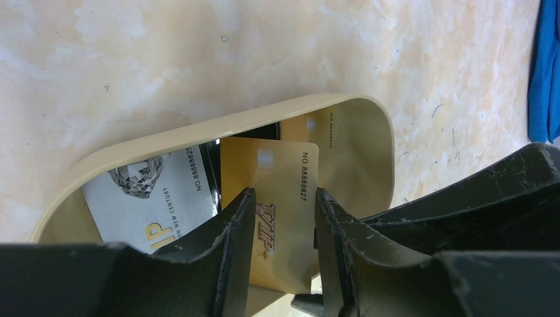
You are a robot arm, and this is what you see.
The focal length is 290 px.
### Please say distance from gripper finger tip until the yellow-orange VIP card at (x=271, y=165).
2cm

